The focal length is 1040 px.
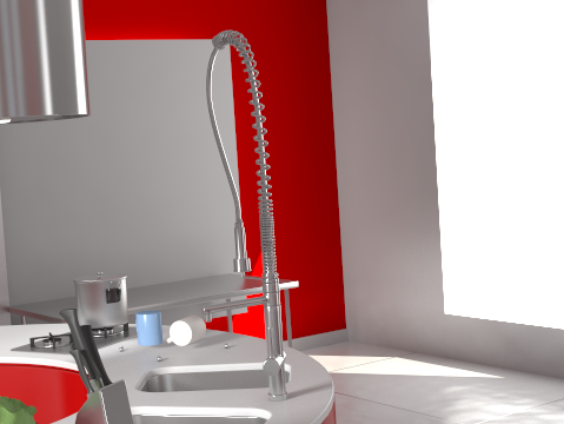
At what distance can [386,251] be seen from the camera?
7447mm

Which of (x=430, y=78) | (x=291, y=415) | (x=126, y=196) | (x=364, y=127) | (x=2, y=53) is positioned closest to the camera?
(x=291, y=415)

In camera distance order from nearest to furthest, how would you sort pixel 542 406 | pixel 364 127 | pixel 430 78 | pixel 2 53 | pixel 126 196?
pixel 2 53 → pixel 542 406 → pixel 126 196 → pixel 430 78 → pixel 364 127

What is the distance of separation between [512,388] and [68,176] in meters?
2.87

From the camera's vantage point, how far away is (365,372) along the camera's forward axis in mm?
6773

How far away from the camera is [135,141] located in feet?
21.0

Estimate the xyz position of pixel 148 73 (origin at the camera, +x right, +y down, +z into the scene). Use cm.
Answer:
(-83, -86, 645)

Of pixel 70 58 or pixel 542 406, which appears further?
pixel 542 406

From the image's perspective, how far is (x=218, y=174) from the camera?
6784mm

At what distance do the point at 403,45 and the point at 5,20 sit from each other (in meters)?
4.27

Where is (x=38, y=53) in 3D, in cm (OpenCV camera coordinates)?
(-78, -51, 331)

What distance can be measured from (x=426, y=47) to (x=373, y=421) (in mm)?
2608

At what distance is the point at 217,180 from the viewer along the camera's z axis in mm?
6781

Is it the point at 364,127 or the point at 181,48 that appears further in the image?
the point at 364,127

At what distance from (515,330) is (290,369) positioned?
13.0 ft

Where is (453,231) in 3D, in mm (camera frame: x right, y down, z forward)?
(1136, 129, 7100)

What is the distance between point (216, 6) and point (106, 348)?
164 inches

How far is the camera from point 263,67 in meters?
7.36

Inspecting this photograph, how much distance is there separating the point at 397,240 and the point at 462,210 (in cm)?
50

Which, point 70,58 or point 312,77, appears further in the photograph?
point 312,77

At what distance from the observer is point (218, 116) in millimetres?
6779

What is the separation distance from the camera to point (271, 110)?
24.3ft

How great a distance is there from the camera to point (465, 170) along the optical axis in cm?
716
